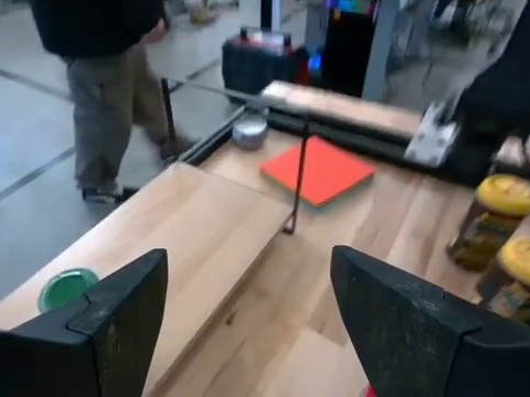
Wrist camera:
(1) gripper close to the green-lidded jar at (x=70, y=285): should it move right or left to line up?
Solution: Left
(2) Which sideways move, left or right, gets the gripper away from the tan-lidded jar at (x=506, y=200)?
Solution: Left
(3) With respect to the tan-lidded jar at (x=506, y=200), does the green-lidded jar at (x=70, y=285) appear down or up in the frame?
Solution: Down
